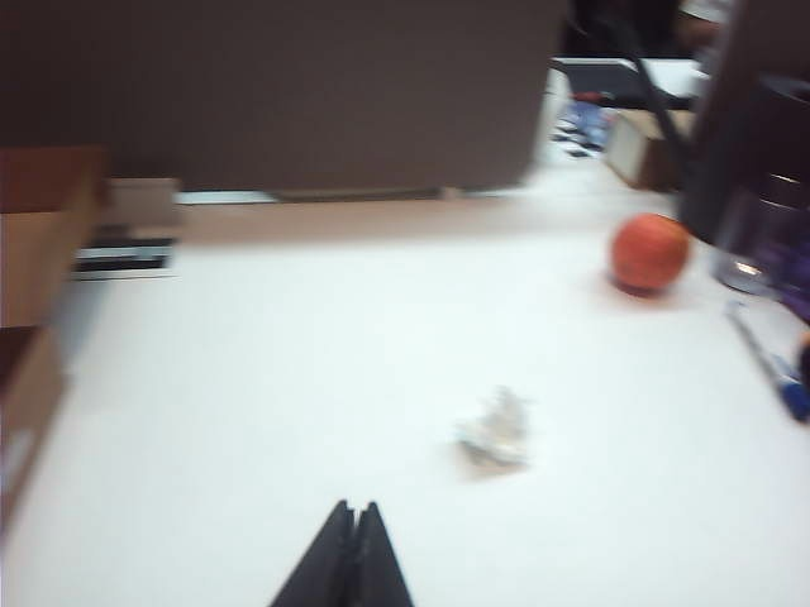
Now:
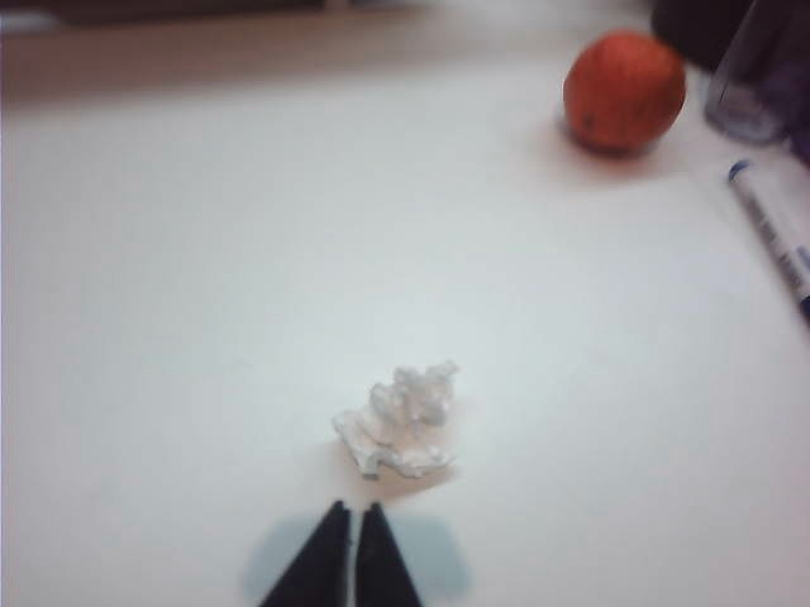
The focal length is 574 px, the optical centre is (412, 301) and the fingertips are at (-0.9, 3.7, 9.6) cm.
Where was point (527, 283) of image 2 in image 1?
[581, 363]
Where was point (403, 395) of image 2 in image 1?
[505, 401]
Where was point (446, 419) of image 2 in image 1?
[525, 434]
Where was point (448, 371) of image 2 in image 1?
[529, 401]
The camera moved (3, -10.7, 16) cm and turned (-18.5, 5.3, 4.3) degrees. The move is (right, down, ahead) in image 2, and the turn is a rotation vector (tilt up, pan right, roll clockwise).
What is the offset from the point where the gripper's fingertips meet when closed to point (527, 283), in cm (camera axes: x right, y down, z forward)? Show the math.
In image 1: (581, 363)
Lens distortion: small
With the camera's turn undone = (581, 363) rotated by (18.5, -5.3, -4.3) degrees = (524, 165)
Shift in y = 165 - 283 = -118 px
Pixels from centre = 165 - 301 = -136 px
Depth = (focal length * move down - pixels from centre * move ahead) / shift = (574 * (-10.7) - (-136) * 16) / (-118) = (-6141.8 - (-2176)) / (-118) = -3965.8 / (-118) = 33.6 cm
Right of the camera = (x - centre x) * depth / focal length = (527 - 412) * 33.6 / 574 = 6.7 cm
Down from the camera = (y - centre y) * depth / focal length = (283 - 301) * 33.6 / 574 = -1.1 cm
Offset = (right, down, depth) - fingertips = (6.7, -1.1, 33.6) - (-0.9, 3.7, 9.6) = (7.6, -4.8, 24.0) cm
Would the fingertips close on that exact spot? no
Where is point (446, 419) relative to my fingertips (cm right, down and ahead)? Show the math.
In image 1: (525, 434)
Lens distortion: small
With the camera's turn undone = (525, 434) rotated by (18.5, -5.3, -4.3) degrees = (471, 239)
Shift in y = 239 - 419 = -180 px
Pixels from centre = 239 - 301 = -62 px
Depth = (focal length * move down - pixels from centre * move ahead) / shift = (574 * (-10.7) - (-62) * 16) / (-180) = (-6141.8 - (-992)) / (-180) = -5149.8 / (-180) = 28.6 cm
Right of the camera = (x - centre x) * depth / focal length = (446 - 412) * 28.6 / 574 = 1.7 cm
Down from the camera = (y - centre y) * depth / focal length = (419 - 301) * 28.6 / 574 = 5.9 cm
Offset = (right, down, depth) - fingertips = (1.7, 5.9, 28.6) - (-0.9, 3.7, 9.6) = (2.6, 2.2, 19.0) cm
Would the fingertips close on that exact spot? no
